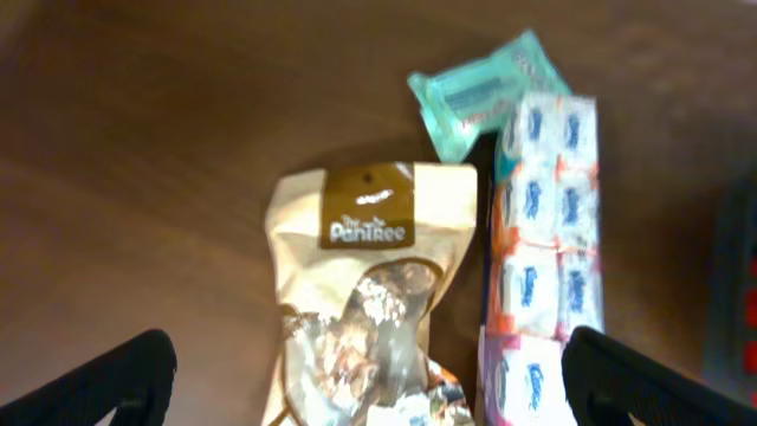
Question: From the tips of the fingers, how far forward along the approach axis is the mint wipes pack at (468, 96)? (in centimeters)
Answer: Estimated 23.9 centimeters.

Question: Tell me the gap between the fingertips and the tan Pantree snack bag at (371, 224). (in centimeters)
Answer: Roughly 18.3 centimeters.

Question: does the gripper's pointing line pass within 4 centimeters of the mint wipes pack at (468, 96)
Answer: no

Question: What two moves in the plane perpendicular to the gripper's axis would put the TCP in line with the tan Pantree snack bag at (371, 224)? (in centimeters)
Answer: Move the gripper 0.5 centimeters left and 5.5 centimeters down.

